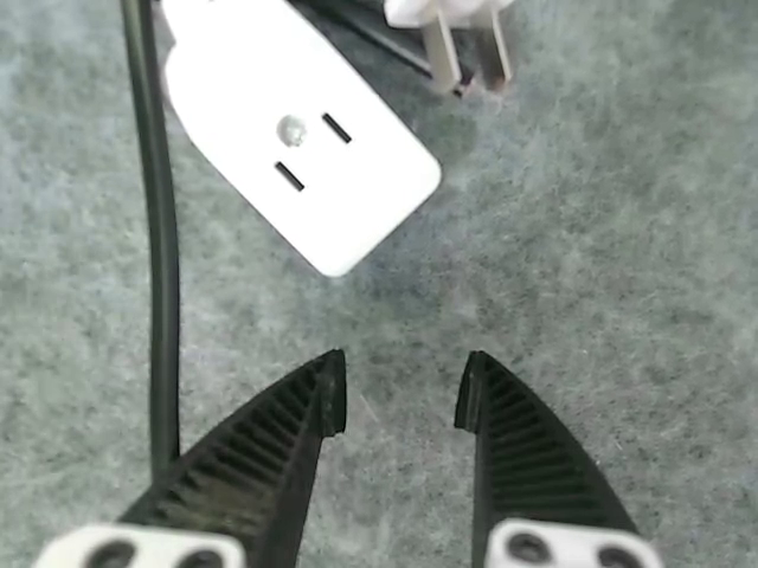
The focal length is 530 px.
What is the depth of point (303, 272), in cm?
12.3
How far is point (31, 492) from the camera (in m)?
0.13
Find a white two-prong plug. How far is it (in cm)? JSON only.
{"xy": [432, 17], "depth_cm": 10.0}
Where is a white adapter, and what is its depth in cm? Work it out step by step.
Position in the image: (267, 99)
Edges: (219, 170), (341, 56)
Size in the image = √((341 − 219)² + (170 − 56)²) = 167 px
Physical size ≈ 3.0 cm
Distance from the camera = focal length × physical size ÷ size in the image = 530 × 3.0 ÷ 167 = 9.5 cm
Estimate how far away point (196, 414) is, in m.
0.13
